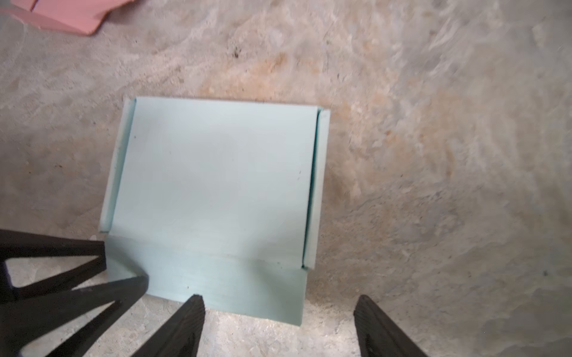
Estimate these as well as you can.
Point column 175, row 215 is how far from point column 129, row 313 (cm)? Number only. 10.9
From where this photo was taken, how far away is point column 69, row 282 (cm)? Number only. 14.7
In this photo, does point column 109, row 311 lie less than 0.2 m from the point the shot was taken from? Yes
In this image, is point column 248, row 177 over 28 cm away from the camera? No
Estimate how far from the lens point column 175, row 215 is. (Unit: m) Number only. 0.143
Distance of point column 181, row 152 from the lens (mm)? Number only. 147
